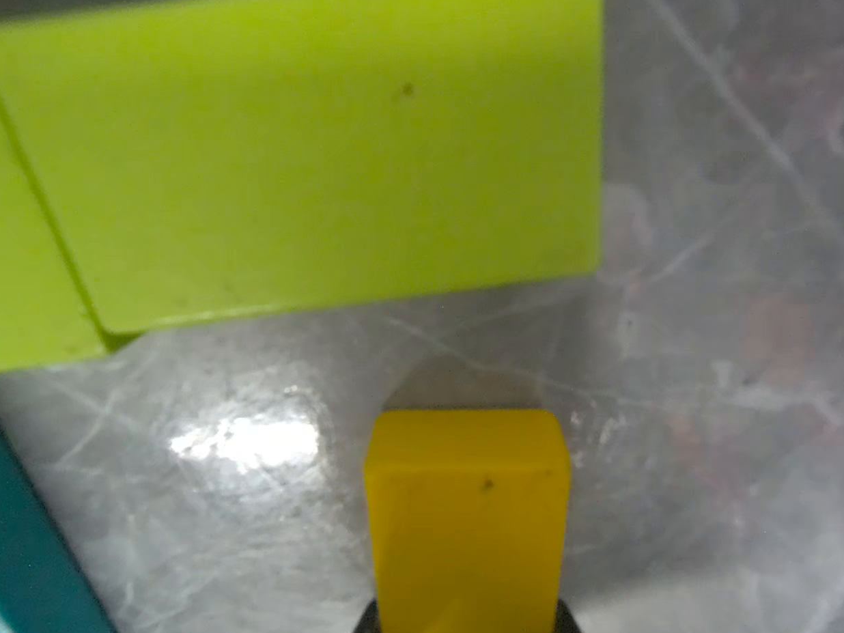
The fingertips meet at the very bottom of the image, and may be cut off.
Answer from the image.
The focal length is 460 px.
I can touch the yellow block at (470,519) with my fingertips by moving 3 mm right, 38 mm up and 10 mm back.
